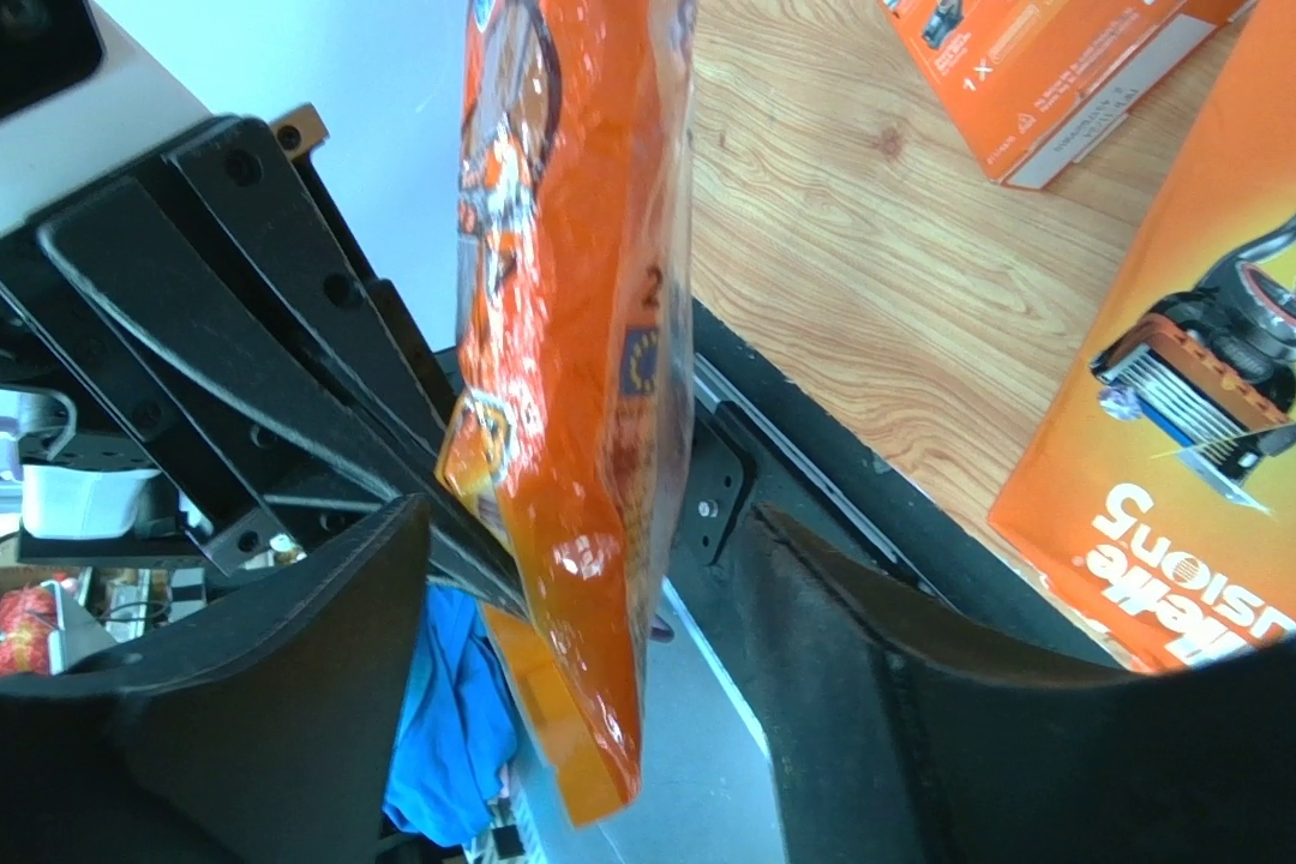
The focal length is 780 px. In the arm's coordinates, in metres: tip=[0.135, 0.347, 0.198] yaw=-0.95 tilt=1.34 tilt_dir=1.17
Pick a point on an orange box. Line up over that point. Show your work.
Orange box: pixel (1042, 67)
Spot straight below the gripper: (1121, 509)
Error right in the image ≈ -0.009 m
Error up in the image ≈ 0.135 m
Image right, in the arm's axes = (cos(yaw), sin(yaw)) = (cos(-0.95), sin(-0.95)) = (0.582, -0.813)
Image up, in the arm's axes = (-sin(yaw), cos(yaw)) = (0.813, 0.582)
Move = error right × image right + error up × image up = -0.009 × (0.582, -0.813) + 0.135 × (0.813, 0.582) = (0.105, 0.086) m
Goal = tip + move = (0.135, 0.347) + (0.105, 0.086) = (0.240, 0.433) m
Distance to move = √(0.105² + 0.086²) = 0.136 m
Lined up before the move (within 0.02 m)? 0.136 ≥ 0.02, so no
